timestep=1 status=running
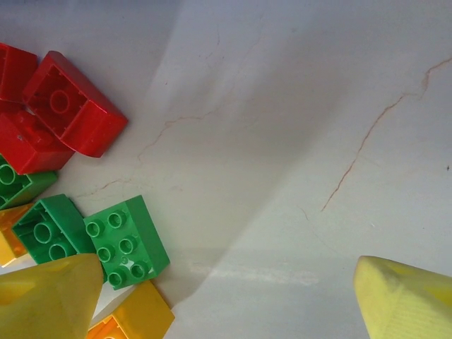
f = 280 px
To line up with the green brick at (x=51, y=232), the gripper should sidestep left.
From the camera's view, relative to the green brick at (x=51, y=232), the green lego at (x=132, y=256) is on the right.
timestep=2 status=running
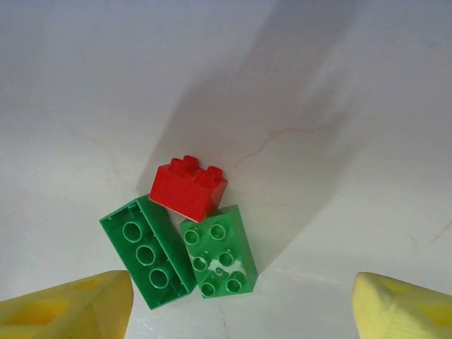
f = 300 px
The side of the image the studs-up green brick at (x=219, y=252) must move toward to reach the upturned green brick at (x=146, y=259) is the left.
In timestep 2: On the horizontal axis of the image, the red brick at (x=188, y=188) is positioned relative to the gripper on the left.
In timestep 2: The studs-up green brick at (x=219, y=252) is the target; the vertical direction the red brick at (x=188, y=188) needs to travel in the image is down.
